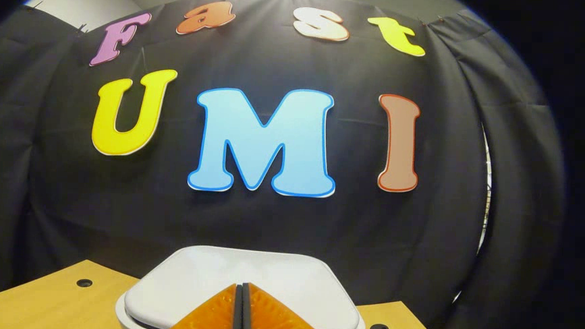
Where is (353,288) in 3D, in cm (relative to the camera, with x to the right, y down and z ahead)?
(20.3, 38.8, 51.4)

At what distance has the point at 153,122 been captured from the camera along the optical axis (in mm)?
473

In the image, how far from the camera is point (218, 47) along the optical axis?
0.526m

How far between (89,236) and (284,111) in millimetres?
762

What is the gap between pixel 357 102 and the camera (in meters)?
0.523

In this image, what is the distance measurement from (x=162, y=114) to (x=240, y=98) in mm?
215

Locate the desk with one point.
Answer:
(38, 322)

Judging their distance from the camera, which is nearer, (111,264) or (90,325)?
(90,325)

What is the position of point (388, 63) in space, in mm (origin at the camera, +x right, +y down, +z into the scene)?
(314, -358, 553)

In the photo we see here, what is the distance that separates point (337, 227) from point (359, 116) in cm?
31.5

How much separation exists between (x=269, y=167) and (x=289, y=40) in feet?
1.421

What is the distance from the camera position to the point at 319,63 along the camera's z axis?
533mm

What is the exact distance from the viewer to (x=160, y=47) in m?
0.521

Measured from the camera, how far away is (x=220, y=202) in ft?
1.549

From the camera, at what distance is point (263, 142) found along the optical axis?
0.477 metres

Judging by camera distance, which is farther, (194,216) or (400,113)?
(400,113)

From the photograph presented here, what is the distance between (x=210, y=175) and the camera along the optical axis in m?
0.465
